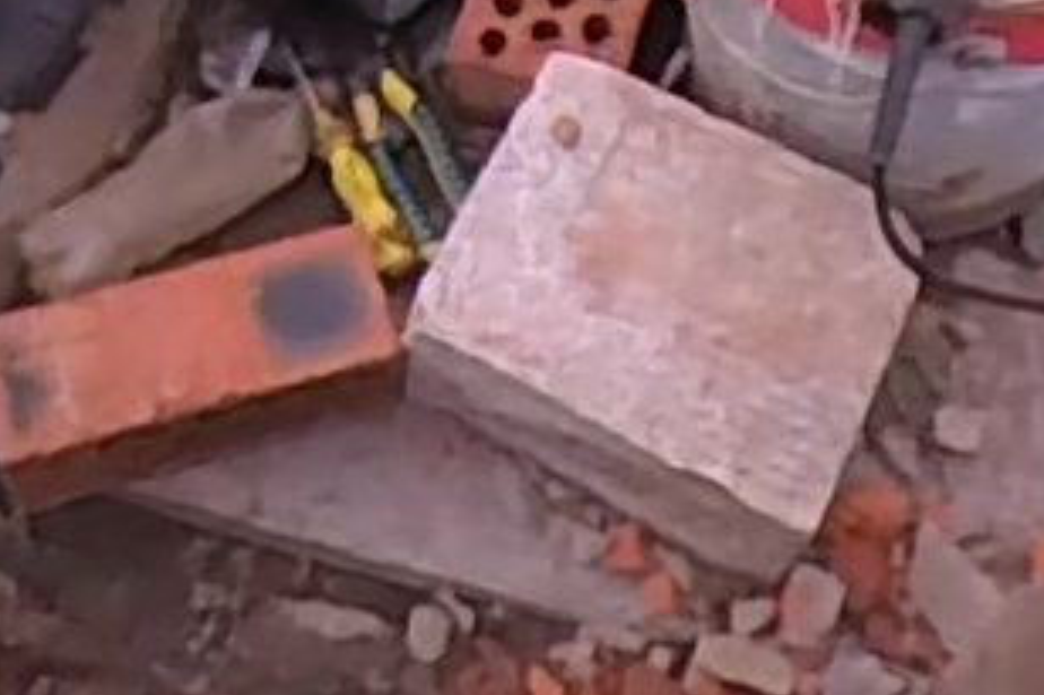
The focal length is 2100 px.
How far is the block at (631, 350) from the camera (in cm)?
121.9
